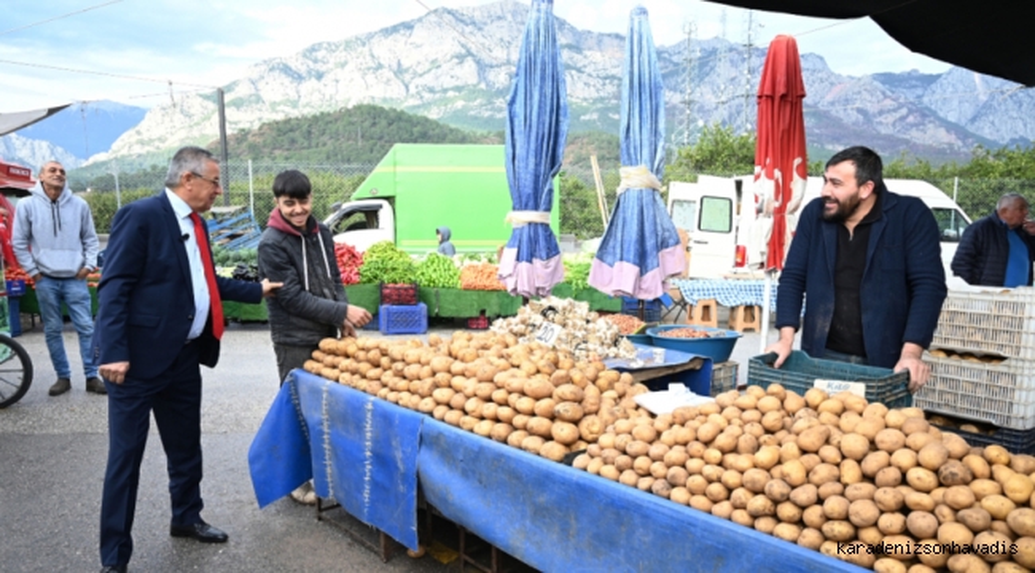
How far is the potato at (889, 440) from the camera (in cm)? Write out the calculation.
Opposite edges: (873, 440), (905, 440)
Physical span ≈ 10.2 cm
Apparent span = 905 - 873 = 32 px
Focal length ≈ 650 px
Distance from the camera = focal length * physical span / apparent span = 650 * 10.2 / 32 = 207.2 cm
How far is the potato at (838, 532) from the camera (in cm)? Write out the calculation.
Opposite edges: (821, 530), (855, 531)
Physical span ≈ 10.0 cm
Apparent span = sqrt((855 - 821)^2 + (531 - 530)^2) = 34 px
Distance from the camera = focal length * physical span / apparent span = 650 * 10.0 / 34 = 191.2 cm
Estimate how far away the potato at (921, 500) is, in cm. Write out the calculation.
Opposite edges: (904, 500), (935, 502)
Physical span ≈ 9.1 cm
Apparent span = sqrt((935 - 904)^2 + (502 - 500)^2) = 31 px
Distance from the camera = focal length * physical span / apparent span = 650 * 9.1 / 31 = 190.8 cm
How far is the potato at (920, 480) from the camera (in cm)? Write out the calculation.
Opposite edges: (906, 479), (937, 479)
Physical span ≈ 9.4 cm
Apparent span = 937 - 906 = 31 px
Distance from the camera = focal length * physical span / apparent span = 650 * 9.4 / 31 = 197.1 cm
